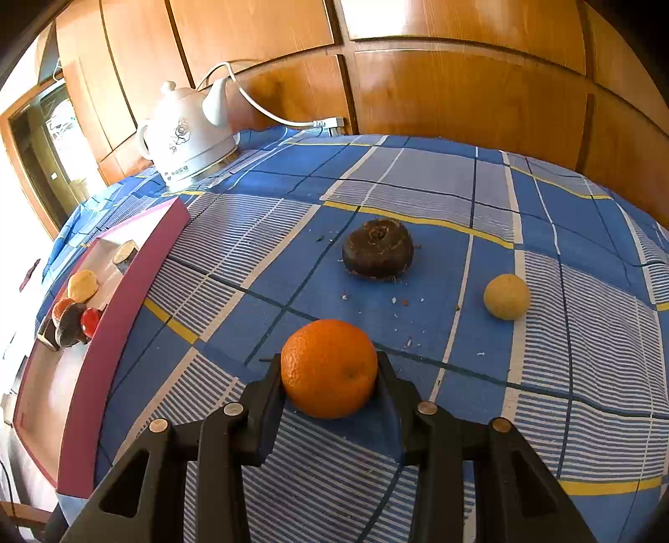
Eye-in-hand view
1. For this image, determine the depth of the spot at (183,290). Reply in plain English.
The spot at (183,290) appears at a camera distance of 7.0 in.
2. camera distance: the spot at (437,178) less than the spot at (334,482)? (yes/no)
no
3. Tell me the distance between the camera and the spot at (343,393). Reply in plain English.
The distance from the camera to the spot at (343,393) is 3.6 in.
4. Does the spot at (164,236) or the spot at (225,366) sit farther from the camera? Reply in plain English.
Of the spot at (164,236) and the spot at (225,366), the one sitting further away is the spot at (164,236).
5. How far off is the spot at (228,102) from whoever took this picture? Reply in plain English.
From the viewpoint of this photo, the spot at (228,102) is 16.1 in away.
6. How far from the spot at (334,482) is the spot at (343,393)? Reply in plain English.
The distance separating the spot at (343,393) and the spot at (334,482) is roughly 1.6 in.
